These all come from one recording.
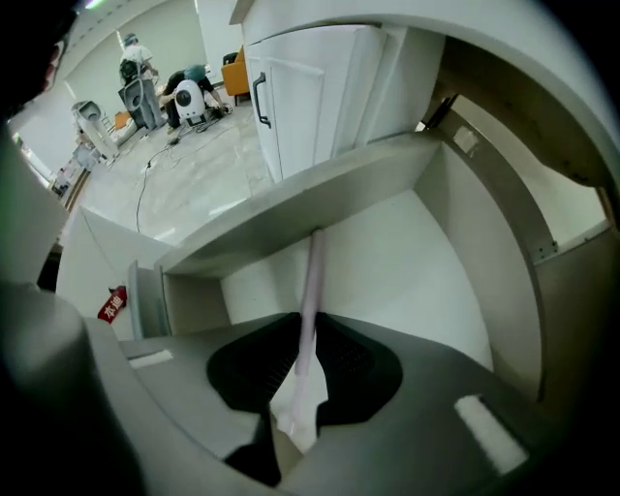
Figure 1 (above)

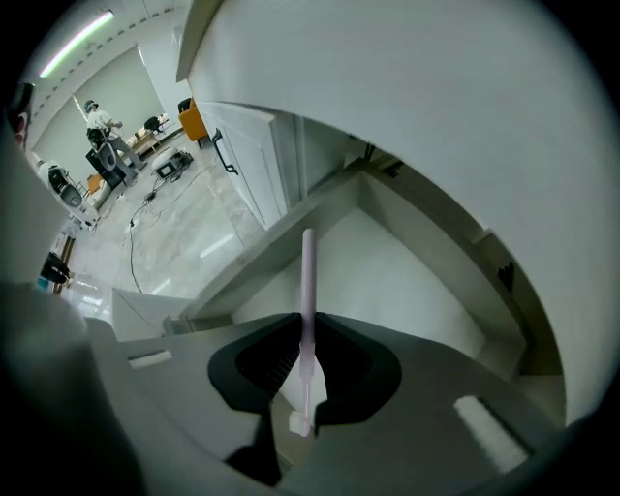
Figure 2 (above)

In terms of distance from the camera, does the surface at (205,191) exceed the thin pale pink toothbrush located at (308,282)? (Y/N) Y
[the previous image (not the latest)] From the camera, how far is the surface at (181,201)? Roughly 71.7 cm
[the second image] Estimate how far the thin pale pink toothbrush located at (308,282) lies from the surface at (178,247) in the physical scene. Roughly 105.6 cm
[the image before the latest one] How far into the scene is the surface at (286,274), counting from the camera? Roughly 12.9 cm
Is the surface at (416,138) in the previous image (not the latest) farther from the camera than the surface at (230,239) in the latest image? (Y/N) N
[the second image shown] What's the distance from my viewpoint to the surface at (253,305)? Roughly 16.5 cm
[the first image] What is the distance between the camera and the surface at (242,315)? Roughly 12.7 cm
